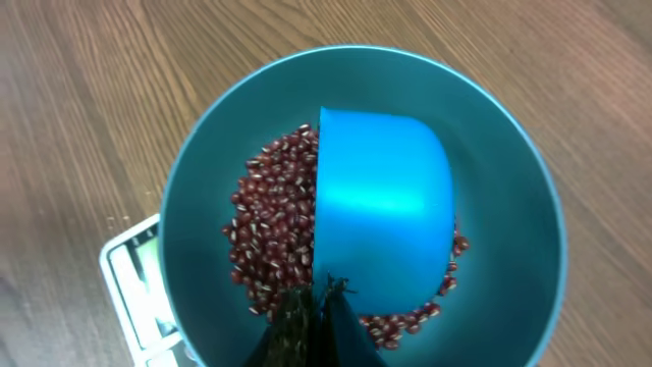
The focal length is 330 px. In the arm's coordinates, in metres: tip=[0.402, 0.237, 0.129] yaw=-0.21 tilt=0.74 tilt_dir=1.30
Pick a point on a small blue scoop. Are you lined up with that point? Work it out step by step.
Small blue scoop: at (370, 239)
Spot straight below the gripper: (313, 294)
Offset right in the image ≈ 0.014 m
Offset up in the image ≈ 0.018 m
Image right, in the arm's axes = (cos(yaw), sin(yaw)) = (cos(-0.21), sin(-0.21)) = (0.978, -0.208)
Image up, in the arm's axes = (-sin(yaw), cos(yaw)) = (0.208, 0.978)
Move = offset right · image right + offset up · image up = 0.014 · (0.978, -0.208) + 0.018 · (0.208, 0.978) = (0.017, 0.015) m
New position = tip + move = (0.402, 0.237) + (0.017, 0.015) = (0.419, 0.252) m
Distance to move = √(0.017² + 0.015²) = 0.023 m
Lined up (within 0.02 m)? 0.023 ≥ 0.02, so no
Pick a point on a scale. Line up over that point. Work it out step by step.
Scale: at (129, 253)
Spot straight below the gripper: (313, 294)
Offset right in the image ≈ -0.120 m
Offset up in the image ≈ 0.024 m
Image right, in the arm's axes = (cos(yaw), sin(yaw)) = (cos(-0.21), sin(-0.21)) = (0.978, -0.208)
Image up, in the arm's axes = (-sin(yaw), cos(yaw)) = (0.208, 0.978)
Move = offset right · image right + offset up · image up = -0.120 · (0.978, -0.208) + 0.024 · (0.208, 0.978) = (-0.112, 0.048) m
New position = tip + move = (0.402, 0.237) + (-0.112, 0.048) = (0.290, 0.285) m
Distance to move = √((-0.112)² + 0.048²) = 0.122 m
Lined up to begin with (within 0.02 m)? 0.122 ≥ 0.02, so no
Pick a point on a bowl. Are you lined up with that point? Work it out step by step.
Bowl: at (490, 330)
Spot straight below the gripper: (313, 294)
Offset right in the image ≈ 0.079 m
Offset up in the image ≈ -0.014 m
Image right, in the arm's axes = (cos(yaw), sin(yaw)) = (cos(-0.21), sin(-0.21)) = (0.978, -0.208)
Image up, in the arm's axes = (-sin(yaw), cos(yaw)) = (0.208, 0.978)
Move = offset right · image right + offset up · image up = 0.079 · (0.978, -0.208) + (-0.014) · (0.208, 0.978) = (0.074, -0.030) m
New position = tip + move = (0.402, 0.237) + (0.074, -0.030) = (0.476, 0.207) m
Distance to move = √(0.074² + (-0.030)²) = 0.080 m
Lined up (within 0.02 m)? 0.080 ≥ 0.02, so no
